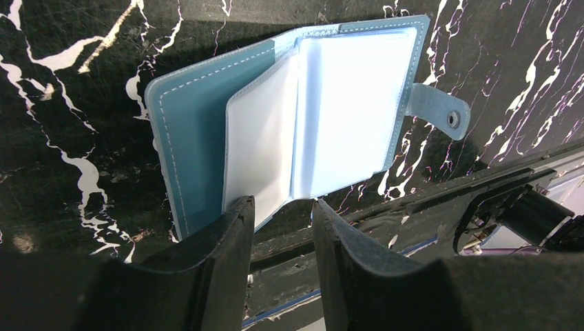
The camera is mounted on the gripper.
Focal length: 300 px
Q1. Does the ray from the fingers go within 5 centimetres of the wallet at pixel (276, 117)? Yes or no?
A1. Yes.

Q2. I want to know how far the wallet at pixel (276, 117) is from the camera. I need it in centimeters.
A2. 14.6 centimetres.

